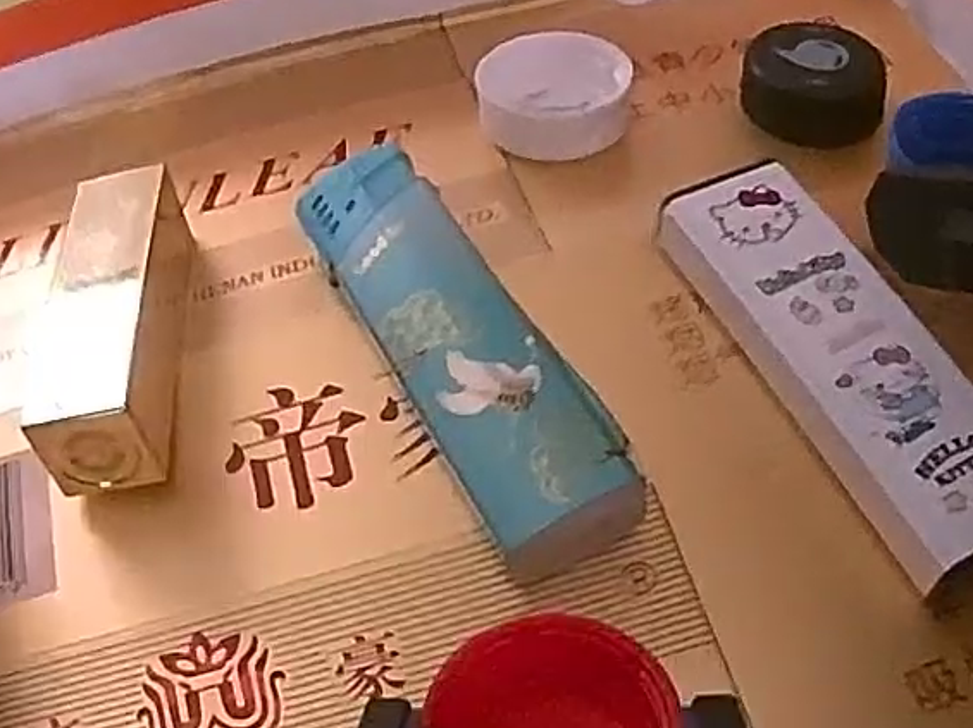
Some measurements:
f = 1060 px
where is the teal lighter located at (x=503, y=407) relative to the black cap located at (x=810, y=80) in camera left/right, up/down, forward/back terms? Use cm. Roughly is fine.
6cm left; 7cm down; 4cm back.
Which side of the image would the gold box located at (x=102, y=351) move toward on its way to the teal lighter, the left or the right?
Right.
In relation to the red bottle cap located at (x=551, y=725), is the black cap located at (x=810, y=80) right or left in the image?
Right.
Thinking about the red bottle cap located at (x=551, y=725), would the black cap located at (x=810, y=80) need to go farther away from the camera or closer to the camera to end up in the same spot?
Closer.
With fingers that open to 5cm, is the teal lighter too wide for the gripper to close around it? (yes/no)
No.
